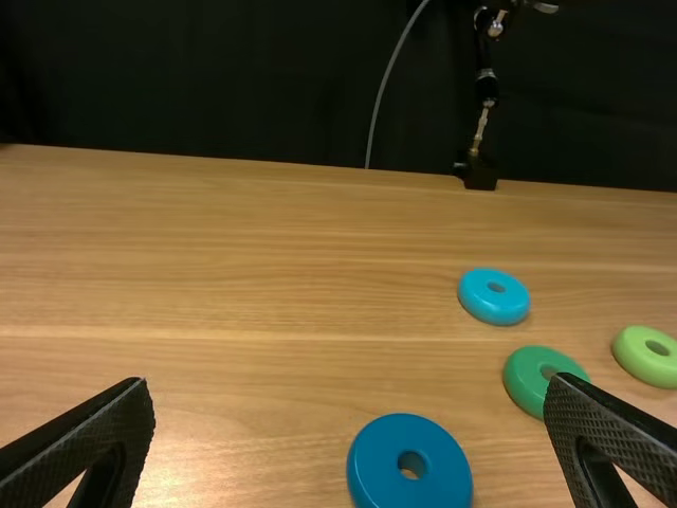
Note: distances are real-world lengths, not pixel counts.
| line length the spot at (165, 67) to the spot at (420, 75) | 382 mm |
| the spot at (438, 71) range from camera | 636 mm |
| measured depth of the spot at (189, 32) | 580 mm |
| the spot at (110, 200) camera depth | 450 mm |
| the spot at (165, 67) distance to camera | 600 mm |
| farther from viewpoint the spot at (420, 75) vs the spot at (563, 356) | The spot at (420, 75) |
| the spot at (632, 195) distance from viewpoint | 653 mm |
